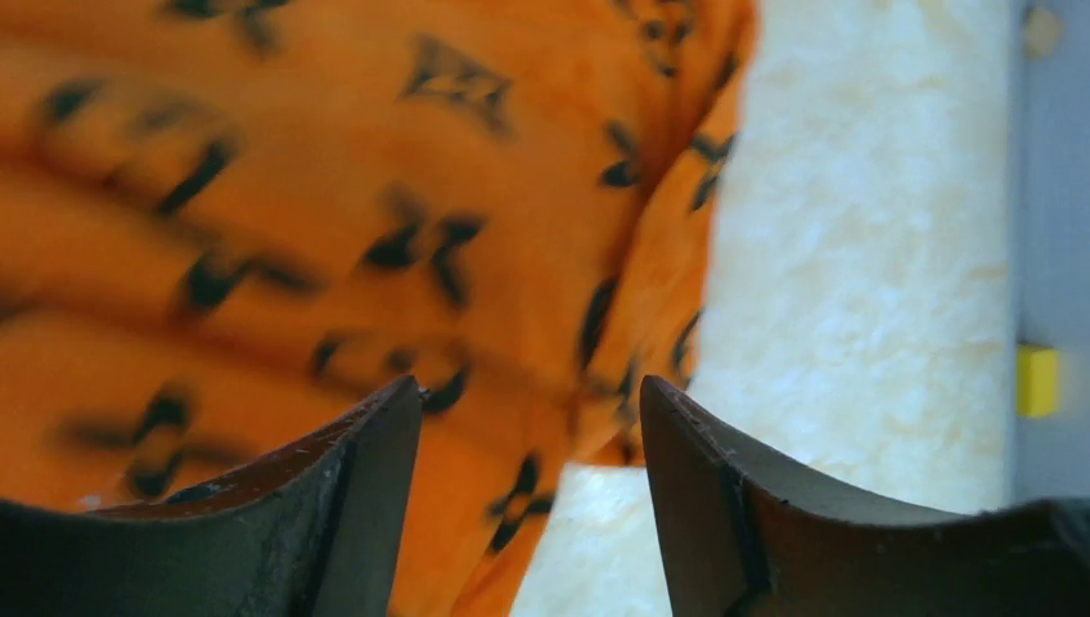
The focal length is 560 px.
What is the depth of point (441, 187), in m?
0.23
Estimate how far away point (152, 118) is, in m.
0.18
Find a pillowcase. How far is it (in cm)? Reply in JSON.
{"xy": [320, 167], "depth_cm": 20.6}
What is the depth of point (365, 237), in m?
0.21
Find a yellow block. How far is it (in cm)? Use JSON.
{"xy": [1036, 381], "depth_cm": 41.0}
